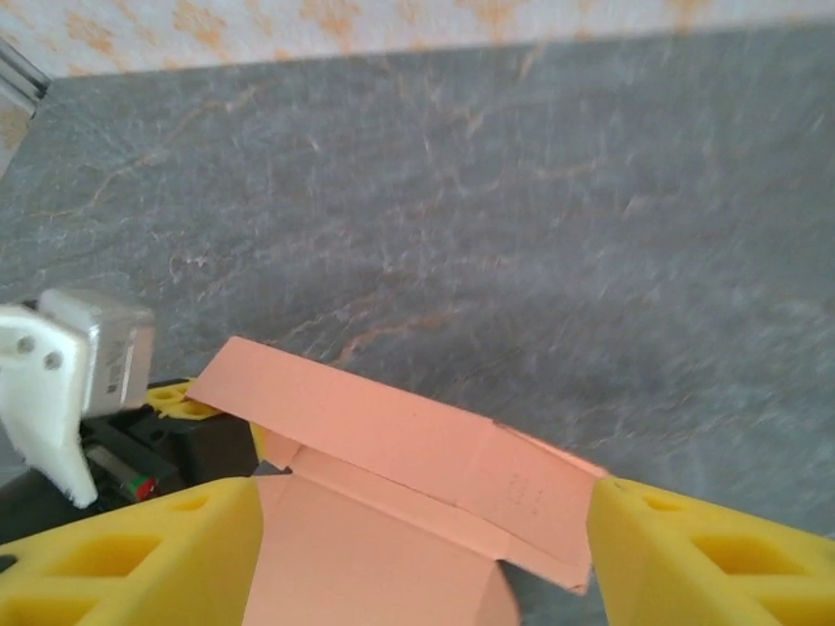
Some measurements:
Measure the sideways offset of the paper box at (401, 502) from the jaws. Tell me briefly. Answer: It comes to 1.3 cm left.
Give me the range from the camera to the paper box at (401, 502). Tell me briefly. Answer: About 28.9 cm.
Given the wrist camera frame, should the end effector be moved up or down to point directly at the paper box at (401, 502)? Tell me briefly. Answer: Move down in the image.
